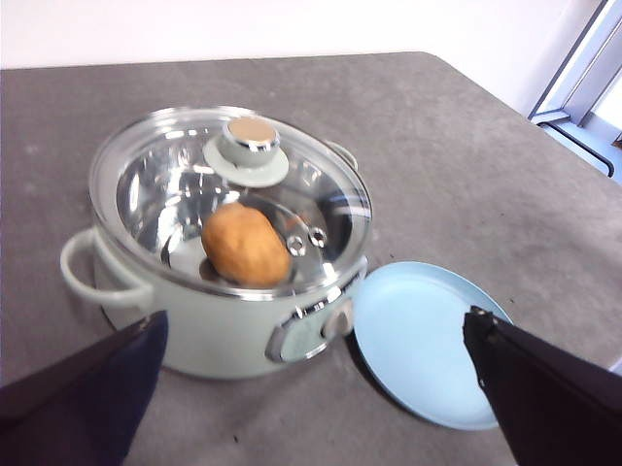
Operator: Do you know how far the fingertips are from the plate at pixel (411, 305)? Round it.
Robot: 41 centimeters
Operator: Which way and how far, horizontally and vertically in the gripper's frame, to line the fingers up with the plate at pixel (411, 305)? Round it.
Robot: 11 centimeters to the right; 19 centimeters down
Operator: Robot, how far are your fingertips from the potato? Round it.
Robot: 26 centimeters
